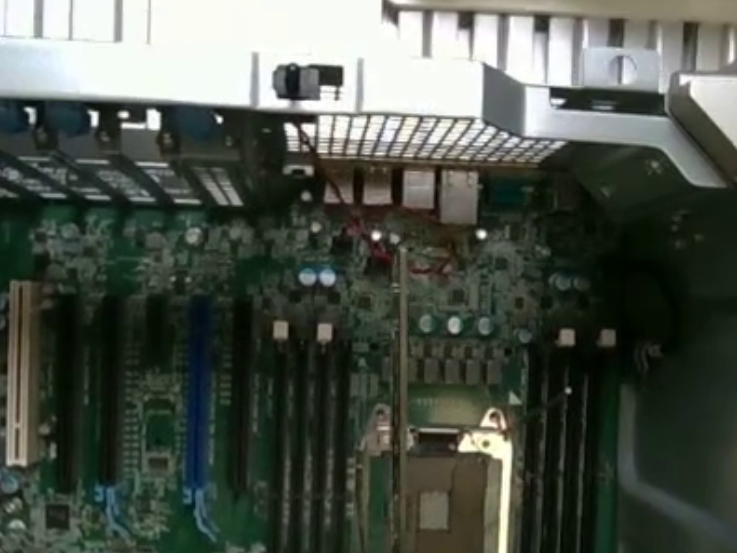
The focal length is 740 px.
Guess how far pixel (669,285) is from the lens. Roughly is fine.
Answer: About 328 mm.
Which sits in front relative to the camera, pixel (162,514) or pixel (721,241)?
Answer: Pixel (721,241).
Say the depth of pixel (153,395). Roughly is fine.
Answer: About 350 mm.
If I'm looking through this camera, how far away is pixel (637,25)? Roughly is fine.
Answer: About 405 mm.
